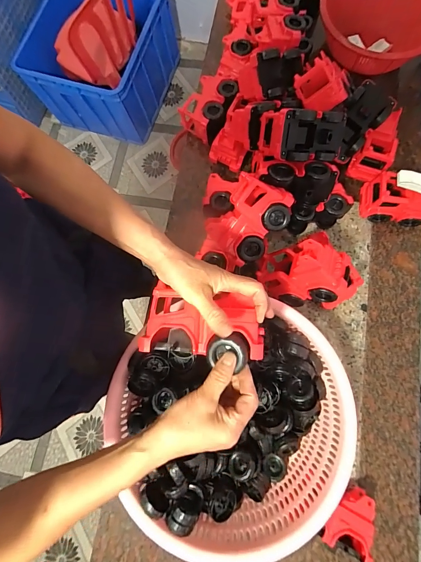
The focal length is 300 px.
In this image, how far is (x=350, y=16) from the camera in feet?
2.64

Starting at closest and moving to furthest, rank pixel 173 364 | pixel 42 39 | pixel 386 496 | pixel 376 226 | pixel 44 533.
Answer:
pixel 44 533
pixel 173 364
pixel 386 496
pixel 376 226
pixel 42 39

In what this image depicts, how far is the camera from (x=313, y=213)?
0.59 m

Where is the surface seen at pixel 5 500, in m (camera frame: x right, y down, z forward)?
(-0.203, 0.216, 0.319)

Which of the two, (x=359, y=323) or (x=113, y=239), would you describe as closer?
(x=113, y=239)

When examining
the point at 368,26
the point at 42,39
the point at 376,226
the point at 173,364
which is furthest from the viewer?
the point at 42,39

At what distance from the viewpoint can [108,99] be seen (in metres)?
1.15

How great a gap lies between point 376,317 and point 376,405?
17.6 cm

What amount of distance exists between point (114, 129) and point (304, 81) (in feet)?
3.53

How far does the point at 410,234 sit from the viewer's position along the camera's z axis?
663 millimetres

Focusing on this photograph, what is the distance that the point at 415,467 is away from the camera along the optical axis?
22.48 inches

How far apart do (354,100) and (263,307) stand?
51.1 cm

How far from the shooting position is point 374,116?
569 millimetres

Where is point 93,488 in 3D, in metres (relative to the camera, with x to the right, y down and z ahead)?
(-0.112, 0.197, 0.304)

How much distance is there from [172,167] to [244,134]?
883mm

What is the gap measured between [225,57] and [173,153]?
0.74m

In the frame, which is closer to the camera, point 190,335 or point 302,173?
point 190,335

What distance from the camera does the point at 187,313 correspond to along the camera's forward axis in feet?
1.21

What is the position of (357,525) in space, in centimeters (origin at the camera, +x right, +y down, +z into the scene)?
(23.9, 39.6, 49.6)

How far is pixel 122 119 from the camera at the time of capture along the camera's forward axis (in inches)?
49.11

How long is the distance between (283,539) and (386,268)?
0.53m

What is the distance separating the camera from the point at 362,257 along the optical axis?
655mm

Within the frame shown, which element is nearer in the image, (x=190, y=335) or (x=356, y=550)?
(x=190, y=335)
